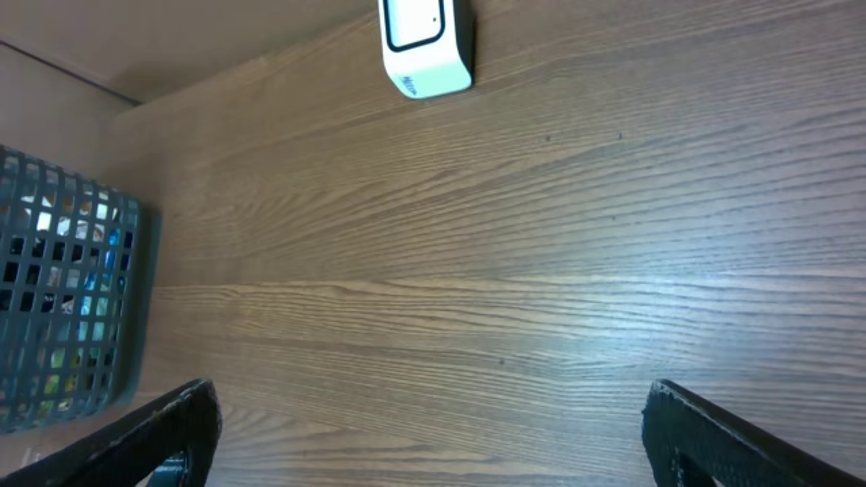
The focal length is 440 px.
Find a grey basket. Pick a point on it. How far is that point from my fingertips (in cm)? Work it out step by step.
Where the fingertips would meet: pixel (427, 402), depth ≈ 9.5 cm
Grey basket: pixel (71, 218), depth ≈ 62.0 cm
Forward = object depth - fingertip depth = 62.0 - 9.5 = 52.5 cm
Right of the fingertips ≈ -51.1 cm
Down from the fingertips ≈ -6.8 cm
Distance = √(forward² + right² + down²) = √(52.5² + (-51.1)² + (-6.8)²) = 73.6 cm
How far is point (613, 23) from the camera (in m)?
0.423
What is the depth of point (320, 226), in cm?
56.5
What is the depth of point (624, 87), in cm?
40.5
